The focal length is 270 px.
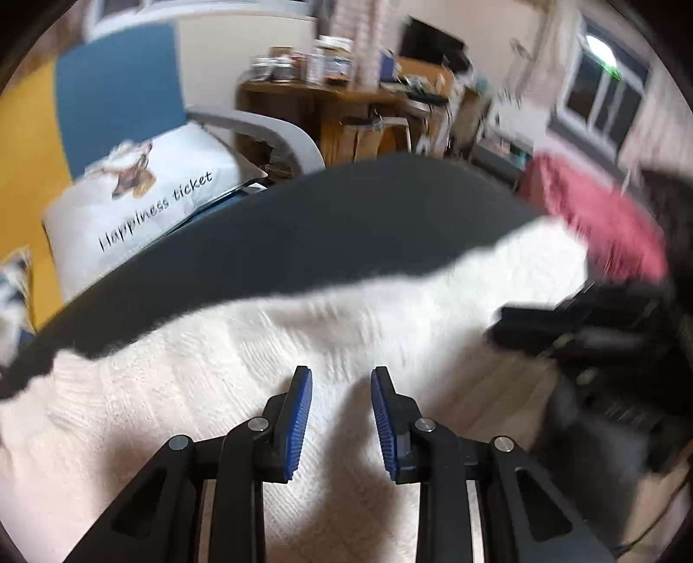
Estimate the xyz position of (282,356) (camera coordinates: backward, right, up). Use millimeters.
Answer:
(-126, -29, -26)

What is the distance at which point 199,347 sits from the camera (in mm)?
121

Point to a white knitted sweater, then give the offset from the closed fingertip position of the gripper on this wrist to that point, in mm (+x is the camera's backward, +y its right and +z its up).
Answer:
(269, 347), offset (3, -35, 13)

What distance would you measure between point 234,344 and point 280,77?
3.667 ft

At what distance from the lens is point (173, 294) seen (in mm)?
156

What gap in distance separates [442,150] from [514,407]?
2264 mm

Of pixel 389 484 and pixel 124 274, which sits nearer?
pixel 389 484

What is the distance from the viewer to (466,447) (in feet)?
0.218

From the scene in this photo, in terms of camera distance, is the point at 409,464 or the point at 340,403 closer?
the point at 409,464

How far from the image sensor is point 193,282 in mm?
165

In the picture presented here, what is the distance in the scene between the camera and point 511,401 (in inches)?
4.87

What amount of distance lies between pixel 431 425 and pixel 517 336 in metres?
0.064

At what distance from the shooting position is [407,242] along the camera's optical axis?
8.37 inches

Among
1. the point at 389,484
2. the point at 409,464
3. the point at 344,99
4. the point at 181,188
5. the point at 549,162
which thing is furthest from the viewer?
the point at 549,162

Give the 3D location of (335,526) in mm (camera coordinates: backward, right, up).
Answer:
(-81, -2, -93)

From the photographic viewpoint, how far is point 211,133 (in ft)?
1.702

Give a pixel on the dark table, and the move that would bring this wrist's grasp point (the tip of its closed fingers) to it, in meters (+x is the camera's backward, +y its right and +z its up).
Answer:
(347, 217), offset (-0.095, 0.006, 0.109)

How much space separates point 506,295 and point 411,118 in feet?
4.986

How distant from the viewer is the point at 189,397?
0.348ft
